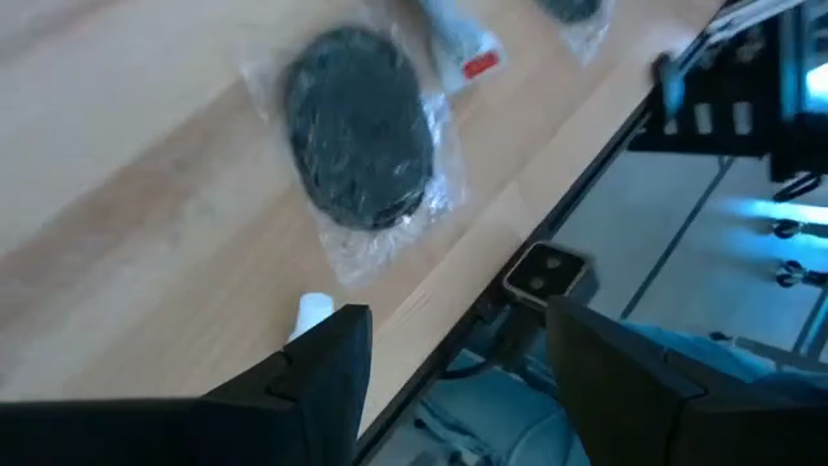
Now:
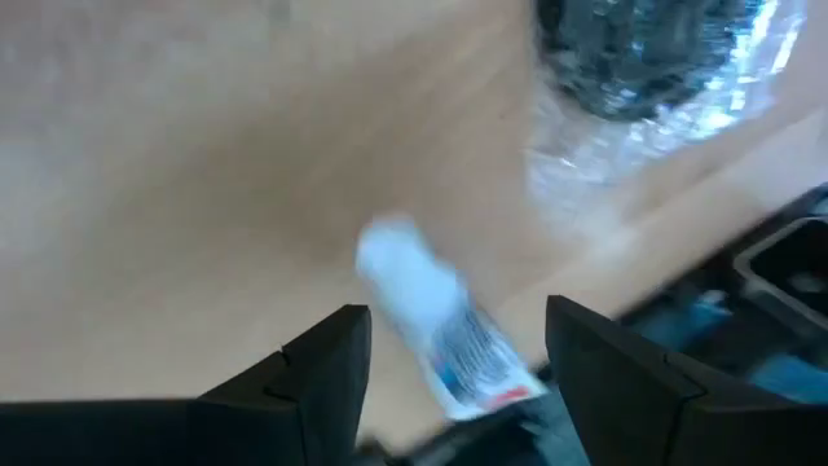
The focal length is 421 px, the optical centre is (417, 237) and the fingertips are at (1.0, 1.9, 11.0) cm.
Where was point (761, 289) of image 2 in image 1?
[519, 294]
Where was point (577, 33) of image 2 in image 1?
[331, 192]
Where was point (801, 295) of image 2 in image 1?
[536, 292]
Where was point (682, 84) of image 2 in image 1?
[407, 203]
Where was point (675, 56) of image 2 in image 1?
[391, 192]
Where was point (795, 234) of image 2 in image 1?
[528, 255]
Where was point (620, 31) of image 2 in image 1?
[353, 187]
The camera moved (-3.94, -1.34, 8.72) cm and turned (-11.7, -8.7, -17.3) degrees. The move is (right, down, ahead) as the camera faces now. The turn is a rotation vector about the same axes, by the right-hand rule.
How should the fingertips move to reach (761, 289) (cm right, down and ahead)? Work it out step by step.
Match in image 1: (519, 294)
Lens distortion: small
Without the rotation = (519, 294) rotated by (11.7, 8.7, 17.3) degrees = (577, 248)
Parallax in x = 577 - 761 = -184 px
Pixels from centre = 577 - 417 = 160 px
Depth = (focal length × move right - pixels from centre × move ahead) / parallax = (421 × (-3.94) - 160 × 8.72) / (-184) = (-1658.74 - 1395.2) / (-184) = -3053.94 / (-184) = 16.6 cm
Right of the camera ≈ 13.8 cm
Down from the camera ≈ 2.1 cm
From the fingertips = (right, down, depth) - fingertips = (13.8, 2.1, 16.6) - (1.0, 1.9, 11.0) = (12.8, 0.2, 5.6) cm
Between the fingers? no
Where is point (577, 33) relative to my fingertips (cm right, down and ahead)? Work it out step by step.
Match in image 1: (331, 192)
Lens distortion: small
Without the rotation = (331, 192) rotated by (11.7, 8.7, 17.3) degrees = (424, 89)
Parallax in x = 424 - 577 = -153 px
Pixels from centre = 424 - 417 = 7 px
Depth = (focal length × move right - pixels from centre × move ahead) / parallax = (421 × (-3.94) - 7 × 8.72) / (-153) = (-1658.74 - 61.04) / (-153) = -1719.78 / (-153) = 11.2 cm
Right of the camera = (x - centre x) × depth / focal length = (577 - 417) × 11.2 / 421 = 4.3 cm
Down from the camera = (y - centre y) × depth / focal length = (33 - 237) × 11.2 / 421 = -5.4 cm
From the fingertips = (right, down, depth) - fingertips = (4.3, -5.4, 11.2) - (1.0, 1.9, 11.0) = (3.3, -7.3, 0.2) cm
Between the fingers? no
